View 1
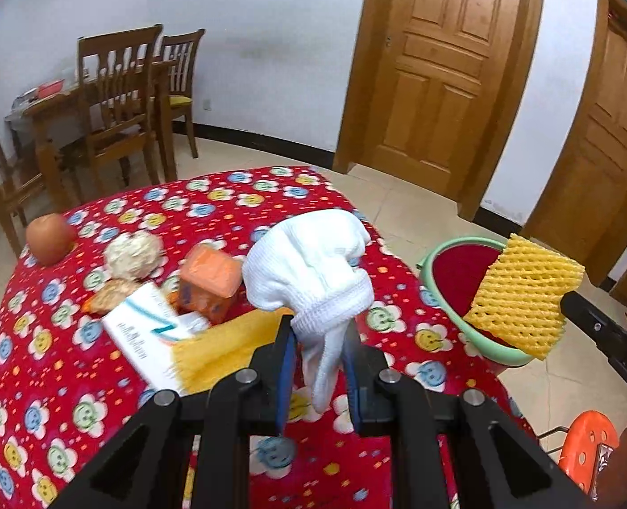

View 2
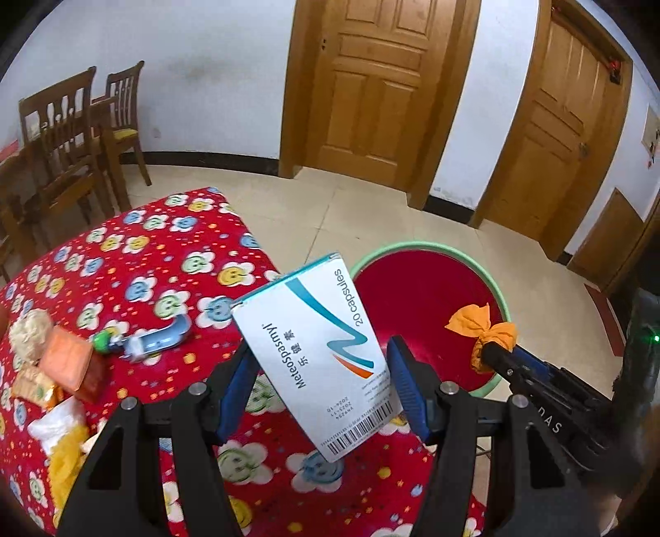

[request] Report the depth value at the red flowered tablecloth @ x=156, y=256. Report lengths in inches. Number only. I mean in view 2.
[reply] 9.9
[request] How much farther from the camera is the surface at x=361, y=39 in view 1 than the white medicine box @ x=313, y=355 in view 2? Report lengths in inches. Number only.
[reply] 42.2
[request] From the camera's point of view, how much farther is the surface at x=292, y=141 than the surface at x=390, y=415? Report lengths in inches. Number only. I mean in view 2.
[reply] 51.9
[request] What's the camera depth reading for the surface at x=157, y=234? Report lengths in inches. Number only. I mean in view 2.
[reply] 10.9
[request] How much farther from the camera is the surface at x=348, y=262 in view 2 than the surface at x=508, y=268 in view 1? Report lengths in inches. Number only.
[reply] 37.4
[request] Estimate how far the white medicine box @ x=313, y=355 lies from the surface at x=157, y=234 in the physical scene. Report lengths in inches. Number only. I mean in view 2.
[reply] 11.7
